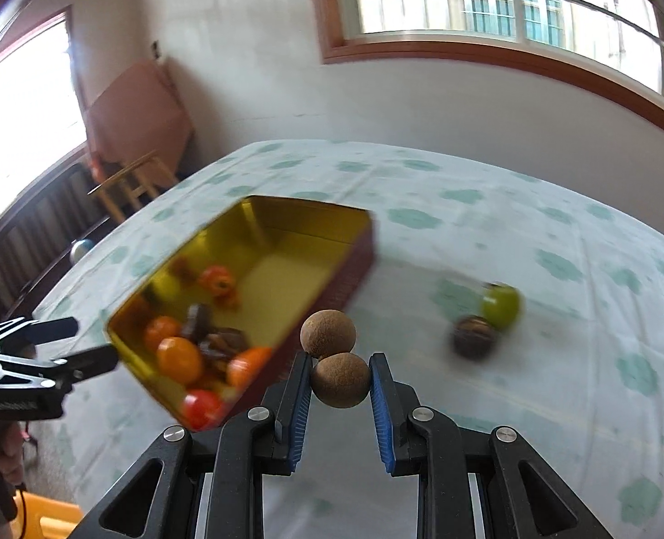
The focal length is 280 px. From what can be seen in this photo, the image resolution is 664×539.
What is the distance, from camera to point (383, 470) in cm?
13.5

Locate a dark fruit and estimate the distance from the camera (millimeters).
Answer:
(473, 336), 176 millimeters

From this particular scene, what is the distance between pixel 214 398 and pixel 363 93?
1100 mm

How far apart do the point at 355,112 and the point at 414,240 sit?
3.040 ft

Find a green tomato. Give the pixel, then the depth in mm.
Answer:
(501, 304), 183 mm

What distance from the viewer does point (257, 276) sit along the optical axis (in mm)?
283

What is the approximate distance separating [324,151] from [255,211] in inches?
11.50

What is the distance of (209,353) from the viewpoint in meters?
0.192

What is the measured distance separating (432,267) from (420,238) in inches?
1.88

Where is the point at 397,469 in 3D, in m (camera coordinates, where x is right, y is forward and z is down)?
(0.018, 0.061, 0.055)

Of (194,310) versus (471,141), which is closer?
(194,310)

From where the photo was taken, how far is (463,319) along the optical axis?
0.615 ft

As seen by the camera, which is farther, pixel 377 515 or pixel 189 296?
pixel 189 296

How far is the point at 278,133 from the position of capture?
4.372ft

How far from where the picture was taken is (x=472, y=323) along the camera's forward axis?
0.597 ft

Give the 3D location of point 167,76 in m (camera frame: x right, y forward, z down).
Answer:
(-1.320, 1.562, -1.574)

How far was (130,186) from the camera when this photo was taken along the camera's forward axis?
0.965 metres

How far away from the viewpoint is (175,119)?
171.8 centimetres

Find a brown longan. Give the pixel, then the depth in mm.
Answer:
(339, 379), 102 mm

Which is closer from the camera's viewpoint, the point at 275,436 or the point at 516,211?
the point at 275,436
